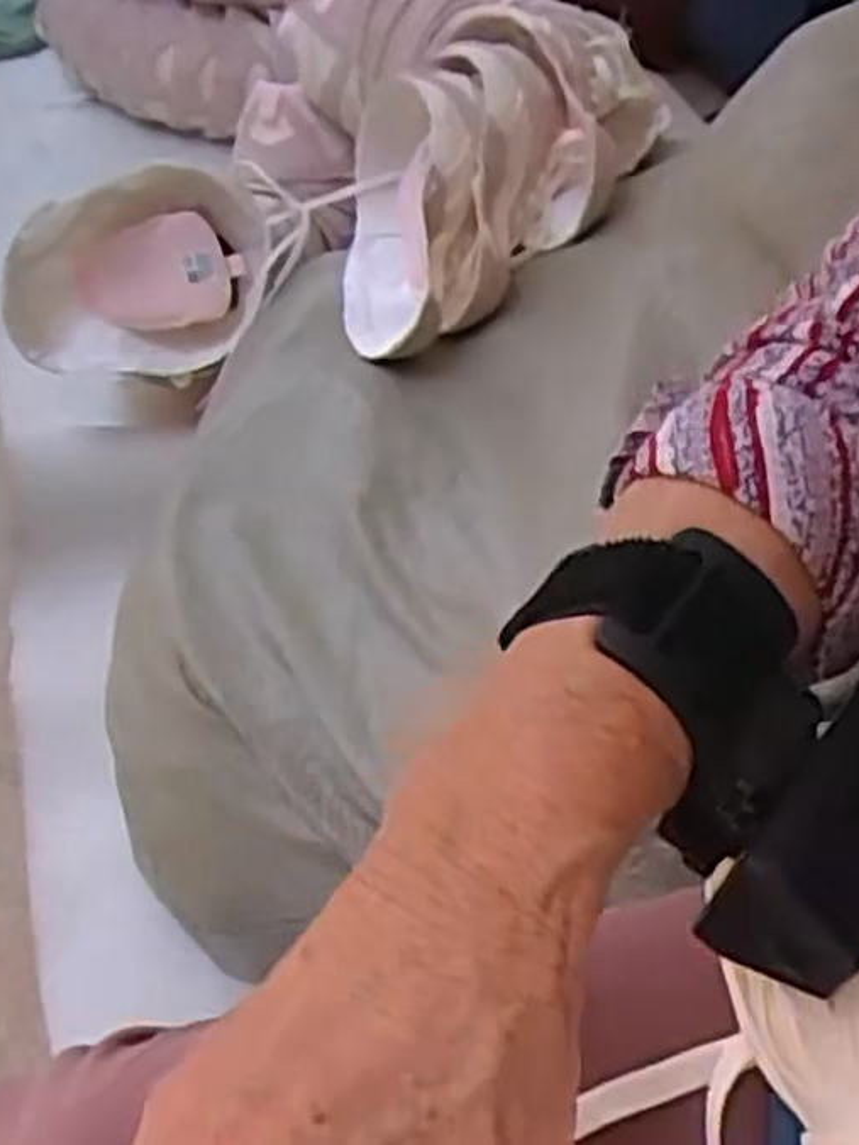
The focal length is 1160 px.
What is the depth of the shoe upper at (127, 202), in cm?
88.6
